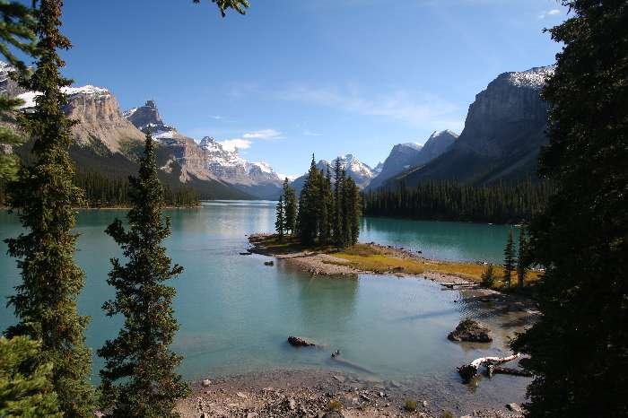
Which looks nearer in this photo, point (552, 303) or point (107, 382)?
point (552, 303)

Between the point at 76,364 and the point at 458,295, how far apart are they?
54.8 m

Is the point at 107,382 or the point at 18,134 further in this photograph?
the point at 107,382

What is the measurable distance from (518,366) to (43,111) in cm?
3890

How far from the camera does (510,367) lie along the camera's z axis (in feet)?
118

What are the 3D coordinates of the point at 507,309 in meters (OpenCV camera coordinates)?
(25.40, 13.14, 55.22)

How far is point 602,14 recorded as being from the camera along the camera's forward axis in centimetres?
1483

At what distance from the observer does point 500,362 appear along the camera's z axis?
1436 inches

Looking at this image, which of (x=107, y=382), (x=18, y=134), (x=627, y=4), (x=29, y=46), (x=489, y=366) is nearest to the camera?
(x=29, y=46)

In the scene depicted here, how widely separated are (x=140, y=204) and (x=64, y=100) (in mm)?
6083

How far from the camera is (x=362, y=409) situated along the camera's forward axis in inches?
1139

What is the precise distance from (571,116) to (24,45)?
16.6m

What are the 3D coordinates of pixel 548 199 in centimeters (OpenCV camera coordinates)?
(1014, -41, 1817)

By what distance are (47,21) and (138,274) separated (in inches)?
492

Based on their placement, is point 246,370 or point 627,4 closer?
point 627,4

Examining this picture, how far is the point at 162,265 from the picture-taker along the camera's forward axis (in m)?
22.1

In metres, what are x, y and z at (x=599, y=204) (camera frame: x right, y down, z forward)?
(8.97, -0.13, 13.19)

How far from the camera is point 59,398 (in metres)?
18.1

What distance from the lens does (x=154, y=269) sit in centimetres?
2175

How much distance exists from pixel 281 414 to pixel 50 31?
83.1 ft

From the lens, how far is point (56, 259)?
63.0ft

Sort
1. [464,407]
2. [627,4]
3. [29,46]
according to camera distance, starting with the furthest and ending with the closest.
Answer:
[464,407]
[627,4]
[29,46]

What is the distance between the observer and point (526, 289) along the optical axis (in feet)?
210
